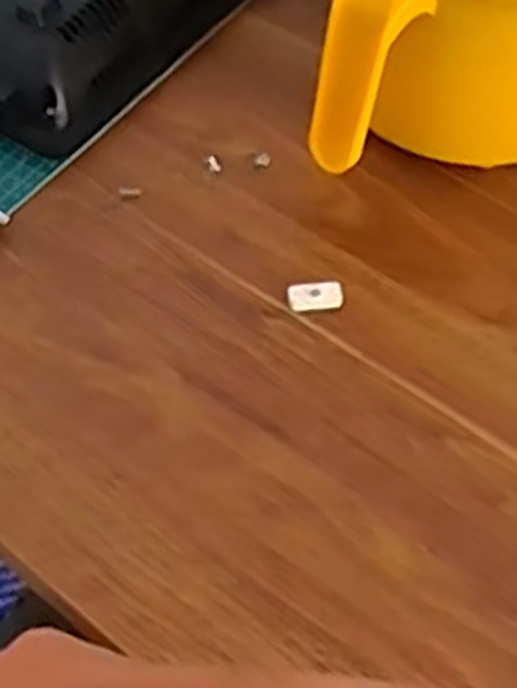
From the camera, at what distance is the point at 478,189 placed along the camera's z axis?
53.8 centimetres

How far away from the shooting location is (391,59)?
1.547 ft

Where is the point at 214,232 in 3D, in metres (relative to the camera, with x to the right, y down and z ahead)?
(-0.023, -0.059, 0.521)

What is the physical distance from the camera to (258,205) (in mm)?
532

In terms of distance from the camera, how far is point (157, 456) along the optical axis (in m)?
0.450

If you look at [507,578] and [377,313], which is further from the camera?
[377,313]

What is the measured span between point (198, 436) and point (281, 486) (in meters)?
0.045

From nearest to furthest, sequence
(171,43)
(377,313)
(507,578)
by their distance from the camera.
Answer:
(507,578)
(377,313)
(171,43)

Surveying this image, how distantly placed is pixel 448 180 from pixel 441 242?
0.041 metres

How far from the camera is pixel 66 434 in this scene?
45.3 cm

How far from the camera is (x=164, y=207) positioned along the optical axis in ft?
1.741

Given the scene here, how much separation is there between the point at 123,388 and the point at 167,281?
65 millimetres

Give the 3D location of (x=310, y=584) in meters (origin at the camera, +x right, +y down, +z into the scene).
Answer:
(0.021, 0.100, 0.420)

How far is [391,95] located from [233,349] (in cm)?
14.5

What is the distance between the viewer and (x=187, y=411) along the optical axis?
46.3 centimetres

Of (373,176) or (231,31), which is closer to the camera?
(373,176)

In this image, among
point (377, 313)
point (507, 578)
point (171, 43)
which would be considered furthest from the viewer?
point (171, 43)

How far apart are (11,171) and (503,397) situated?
0.934 feet

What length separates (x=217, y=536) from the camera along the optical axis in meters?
0.429

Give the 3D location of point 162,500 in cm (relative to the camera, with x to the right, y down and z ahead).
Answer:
(-4.2, 6.9, 43.8)

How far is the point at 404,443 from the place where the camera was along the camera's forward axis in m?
0.451

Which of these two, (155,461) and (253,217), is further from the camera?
(253,217)

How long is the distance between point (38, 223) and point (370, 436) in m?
0.209
